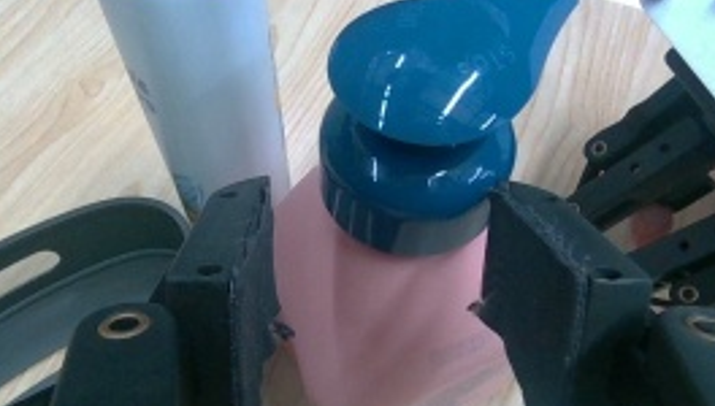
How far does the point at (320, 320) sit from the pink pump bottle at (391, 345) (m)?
approx. 0.017 m
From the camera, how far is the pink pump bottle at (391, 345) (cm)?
approx. 13.0 cm
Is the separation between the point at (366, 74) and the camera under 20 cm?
yes
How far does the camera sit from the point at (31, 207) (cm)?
approx. 25.0 cm
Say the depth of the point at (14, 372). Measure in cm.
approx. 20.9 cm
